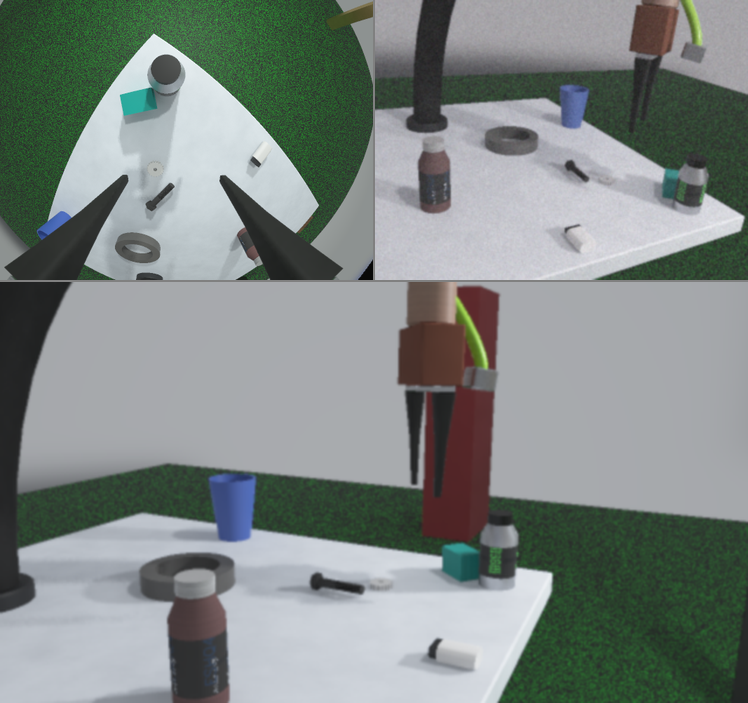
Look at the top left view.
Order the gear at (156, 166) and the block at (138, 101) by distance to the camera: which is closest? block
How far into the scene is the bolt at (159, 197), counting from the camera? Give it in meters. 0.248
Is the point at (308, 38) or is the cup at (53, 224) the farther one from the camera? point at (308, 38)
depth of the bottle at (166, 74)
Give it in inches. 5.2
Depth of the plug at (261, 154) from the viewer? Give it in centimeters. 25.1
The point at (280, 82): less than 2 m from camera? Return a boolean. true
